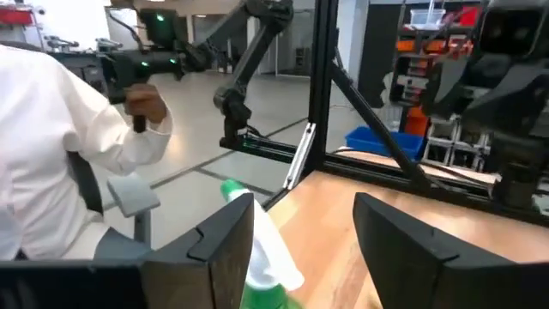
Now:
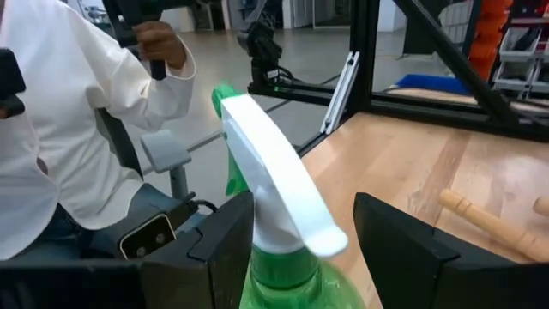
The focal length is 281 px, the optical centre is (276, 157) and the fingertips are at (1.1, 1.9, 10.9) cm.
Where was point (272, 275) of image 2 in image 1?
[257, 303]
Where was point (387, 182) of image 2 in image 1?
[335, 232]
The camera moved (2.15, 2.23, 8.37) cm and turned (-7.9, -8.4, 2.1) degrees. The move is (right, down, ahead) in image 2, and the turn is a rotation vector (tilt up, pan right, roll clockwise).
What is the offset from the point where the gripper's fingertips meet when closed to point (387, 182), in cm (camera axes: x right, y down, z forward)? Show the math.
Same point in image 1: (335, 232)
Lens distortion: small
Without the rotation = (335, 232) rotated by (7.9, 8.4, -2.1) degrees = (380, 191)
Parallax in y = 191 - 182 = 9 px, too small to triangulate
Depth by eye ≈ 33.0 cm
Right of the camera = (x - centre x) * depth / focal length = (387 - 276) * 33.0 / 281 = 13.0 cm
Down from the camera = (y - centre y) * depth / focal length = (182 - 157) * 33.0 / 281 = 2.9 cm
Offset = (right, down, depth) - fingertips = (13.0, 2.9, 33.0) - (1.1, 1.9, 10.9) = (11.9, 1.0, 22.1) cm
Would closing now pinch that exact spot? no
